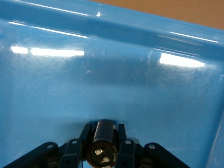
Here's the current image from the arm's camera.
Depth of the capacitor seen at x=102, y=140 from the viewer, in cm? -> It's roughly 11.8 centimetres from the lens.
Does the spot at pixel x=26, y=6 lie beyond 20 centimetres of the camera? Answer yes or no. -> No.
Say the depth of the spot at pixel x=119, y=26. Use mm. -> Somewhere near 126 millimetres.
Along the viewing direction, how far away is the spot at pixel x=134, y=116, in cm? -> About 16.5 centimetres from the camera.
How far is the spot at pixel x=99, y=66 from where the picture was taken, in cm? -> The depth is 15.1 centimetres.
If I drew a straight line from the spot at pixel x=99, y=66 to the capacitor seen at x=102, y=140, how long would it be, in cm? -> I'd say 7.6 centimetres.
